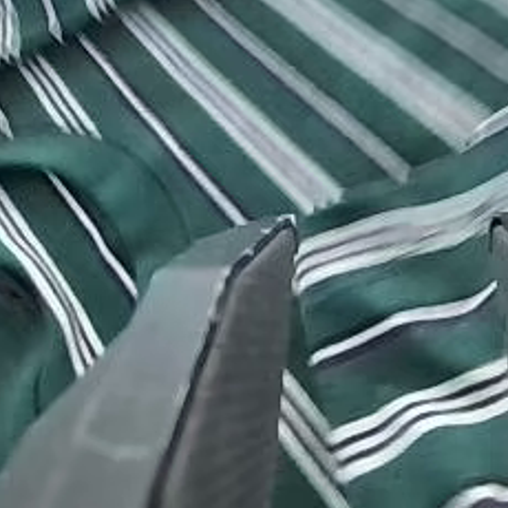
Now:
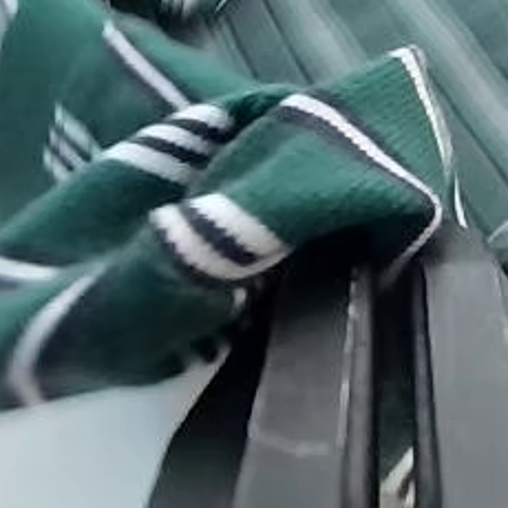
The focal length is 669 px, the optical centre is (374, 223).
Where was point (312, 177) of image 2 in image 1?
moved
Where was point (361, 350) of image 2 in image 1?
on the gripper
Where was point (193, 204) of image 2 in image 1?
moved
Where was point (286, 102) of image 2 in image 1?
moved
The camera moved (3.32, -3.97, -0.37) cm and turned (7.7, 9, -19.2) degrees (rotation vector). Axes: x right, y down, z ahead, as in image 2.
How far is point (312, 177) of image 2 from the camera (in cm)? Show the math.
Same point in image 1: it moved, so can't triangulate
Depth ≈ 7.0 cm
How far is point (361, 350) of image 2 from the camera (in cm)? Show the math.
Same point in image 1: it moves with the camera, so can't triangulate
Depth ≈ 6.4 cm
